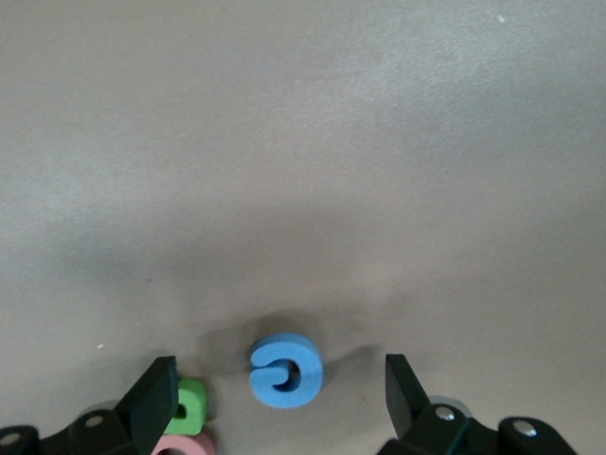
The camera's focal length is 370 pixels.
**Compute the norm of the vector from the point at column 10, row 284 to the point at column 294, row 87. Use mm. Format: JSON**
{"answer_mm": 145}

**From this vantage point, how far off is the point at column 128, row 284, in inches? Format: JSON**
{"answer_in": 6.2}

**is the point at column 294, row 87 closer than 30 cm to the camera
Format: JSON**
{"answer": true}

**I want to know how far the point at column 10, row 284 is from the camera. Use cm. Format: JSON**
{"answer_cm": 15.7}

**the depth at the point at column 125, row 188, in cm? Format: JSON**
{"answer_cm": 15.0}

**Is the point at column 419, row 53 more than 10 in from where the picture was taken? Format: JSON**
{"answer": false}

